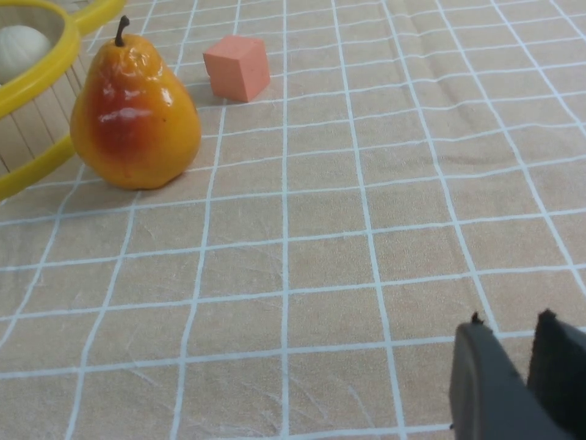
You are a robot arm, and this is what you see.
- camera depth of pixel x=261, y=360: 257 millimeters
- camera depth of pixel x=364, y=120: 401 millimeters
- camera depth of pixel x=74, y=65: 414 millimeters
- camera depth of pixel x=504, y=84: 415 millimeters
